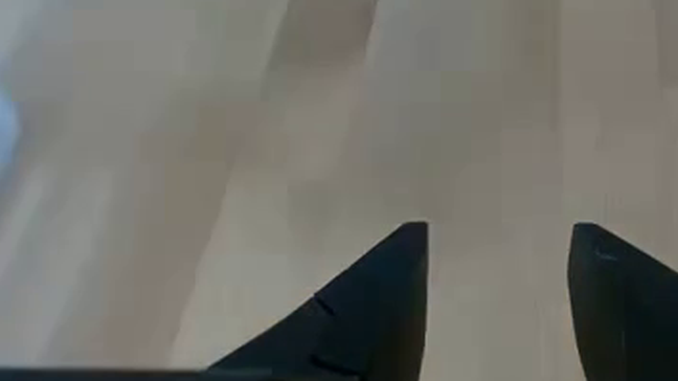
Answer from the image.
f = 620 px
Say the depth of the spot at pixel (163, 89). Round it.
32 cm.
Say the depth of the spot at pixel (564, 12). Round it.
30 cm.
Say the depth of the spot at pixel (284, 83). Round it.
31 cm.
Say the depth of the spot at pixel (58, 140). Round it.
32 cm.
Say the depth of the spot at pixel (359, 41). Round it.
31 cm.
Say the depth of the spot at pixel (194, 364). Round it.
24 cm.
